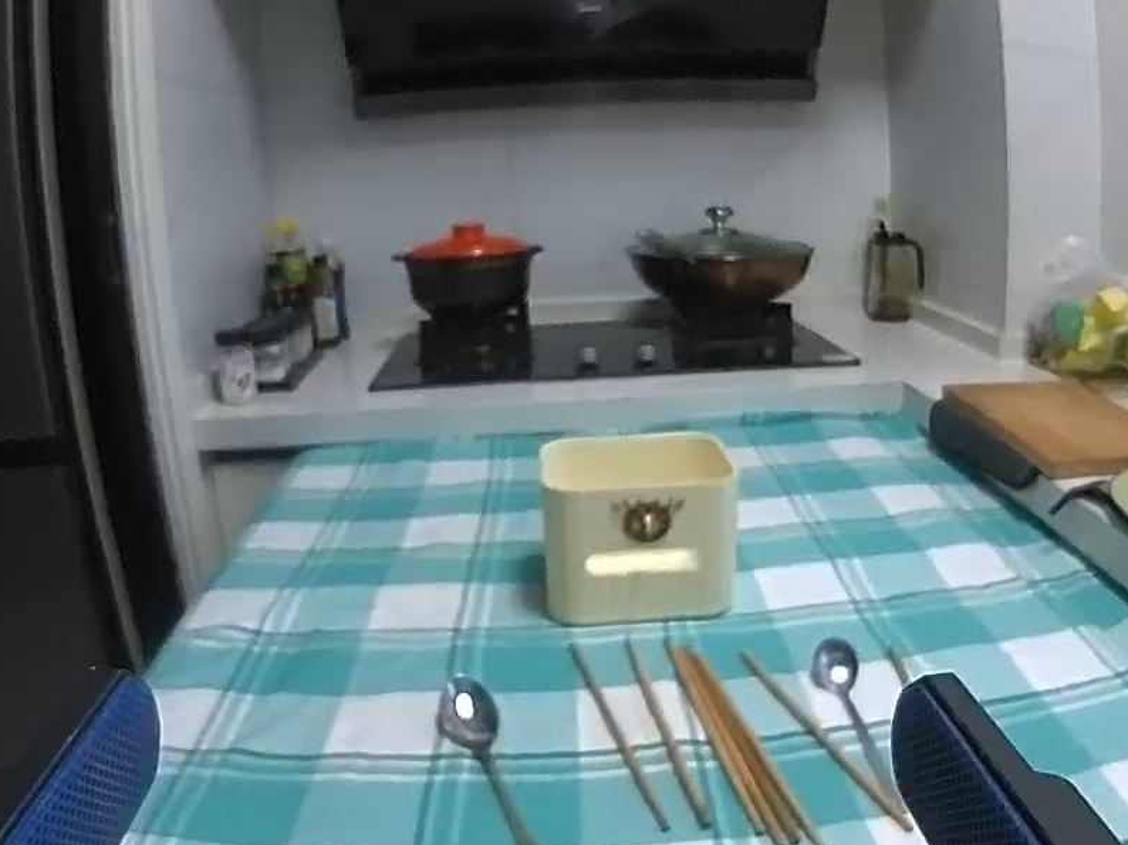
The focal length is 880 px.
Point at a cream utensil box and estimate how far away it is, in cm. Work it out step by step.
Location: (641, 517)
Edges: (544, 533), (734, 523)
Size in pixels = √((734 − 544)² + (533 − 523)²) = 190 px
Actual size ≈ 15.4 cm
Distance = focal length × actual size ÷ size in pixels = 880 × 15.4 ÷ 190 = 71.3 cm
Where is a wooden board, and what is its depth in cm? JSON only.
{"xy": [1067, 428], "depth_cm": 86.1}
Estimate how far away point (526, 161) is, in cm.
165.0
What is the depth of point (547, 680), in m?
0.641
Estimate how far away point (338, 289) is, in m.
1.654
